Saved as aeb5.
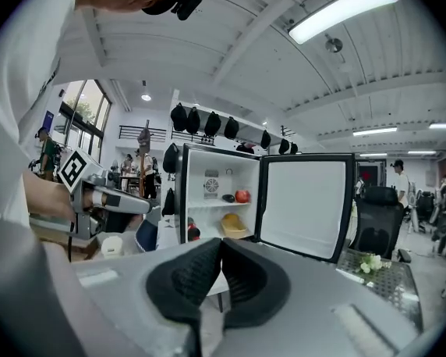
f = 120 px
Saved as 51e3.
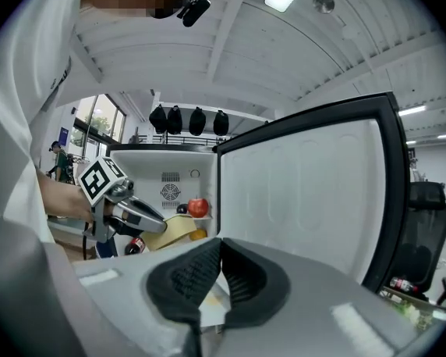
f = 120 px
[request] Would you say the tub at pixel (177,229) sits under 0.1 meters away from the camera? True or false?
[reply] false
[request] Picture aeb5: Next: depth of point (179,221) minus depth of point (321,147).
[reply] -3.59 meters
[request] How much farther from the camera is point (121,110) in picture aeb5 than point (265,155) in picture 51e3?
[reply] 4.25 meters
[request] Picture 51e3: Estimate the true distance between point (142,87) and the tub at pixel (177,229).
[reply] 2.40 meters
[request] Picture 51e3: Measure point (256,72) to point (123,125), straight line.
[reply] 6.99 meters
